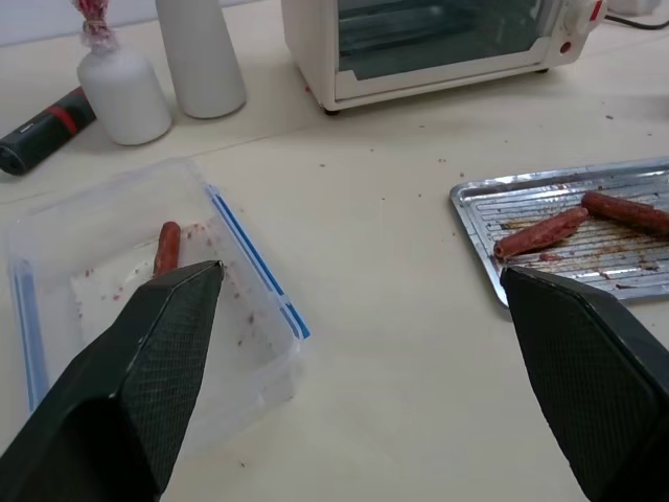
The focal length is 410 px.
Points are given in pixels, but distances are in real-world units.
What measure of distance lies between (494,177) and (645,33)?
0.389 metres

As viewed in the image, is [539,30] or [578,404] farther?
[539,30]

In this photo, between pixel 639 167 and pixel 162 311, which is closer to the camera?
pixel 162 311

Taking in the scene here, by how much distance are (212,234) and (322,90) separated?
0.644ft

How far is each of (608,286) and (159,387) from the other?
0.313m

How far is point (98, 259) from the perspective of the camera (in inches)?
13.01

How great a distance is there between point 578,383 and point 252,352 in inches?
9.00

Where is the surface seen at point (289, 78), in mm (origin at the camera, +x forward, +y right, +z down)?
(520, -55, -220)

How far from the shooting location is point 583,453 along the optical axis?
2.76 inches

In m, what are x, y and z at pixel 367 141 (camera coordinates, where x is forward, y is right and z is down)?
(0.435, 0.037, -0.117)

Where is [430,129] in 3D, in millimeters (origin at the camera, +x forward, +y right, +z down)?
(443, 105, -133)

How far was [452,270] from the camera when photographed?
0.319 metres

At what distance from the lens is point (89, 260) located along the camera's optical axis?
1.070ft

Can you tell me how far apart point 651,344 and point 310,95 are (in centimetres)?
48.4

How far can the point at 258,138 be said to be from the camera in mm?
456

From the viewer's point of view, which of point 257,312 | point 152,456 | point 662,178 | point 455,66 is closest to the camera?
point 152,456

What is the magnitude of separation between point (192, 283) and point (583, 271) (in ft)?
0.976

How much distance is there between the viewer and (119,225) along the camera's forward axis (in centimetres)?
34.0

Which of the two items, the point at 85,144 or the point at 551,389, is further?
the point at 85,144

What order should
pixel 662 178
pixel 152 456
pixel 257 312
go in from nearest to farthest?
1. pixel 152 456
2. pixel 257 312
3. pixel 662 178

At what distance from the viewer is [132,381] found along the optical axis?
0.059 meters

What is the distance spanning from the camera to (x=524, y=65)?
0.454m

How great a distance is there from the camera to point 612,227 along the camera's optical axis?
31.9 cm
